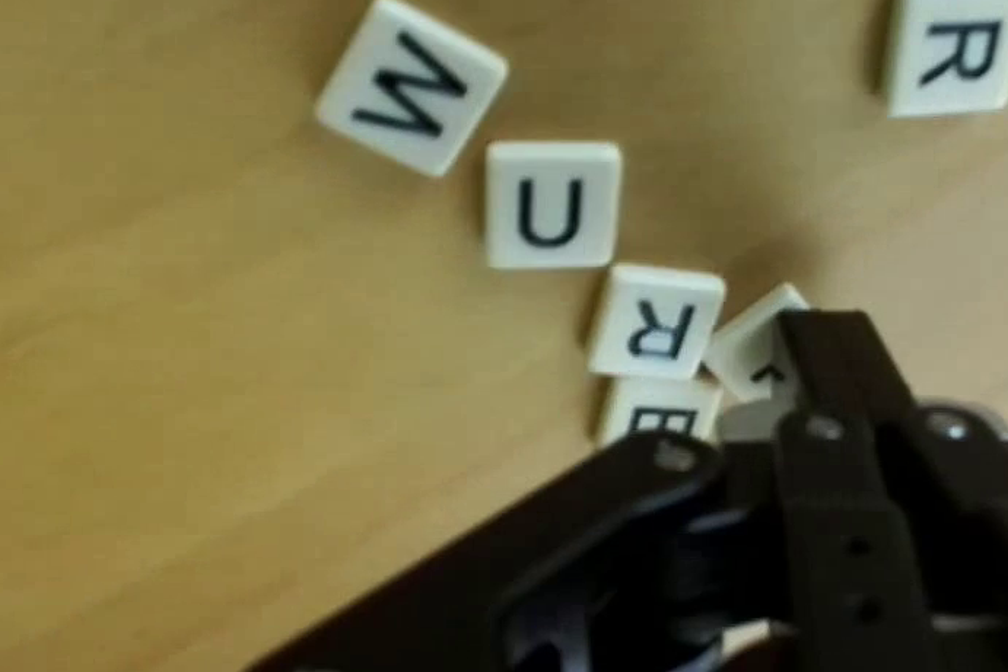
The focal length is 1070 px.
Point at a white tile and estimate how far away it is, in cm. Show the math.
Location: (419, 77)
Endpoints: (345, 53), (475, 124)
Size in the image = √((475 - 345)² + (124 - 53)²) = 148 px
Actual size ≈ 1.8 cm
Distance from the camera = focal length · actual size / size in the image = 1070 · 1.8 / 148 = 13.0 cm
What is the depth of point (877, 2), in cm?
14.6
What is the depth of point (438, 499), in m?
0.180
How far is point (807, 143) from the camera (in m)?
0.156
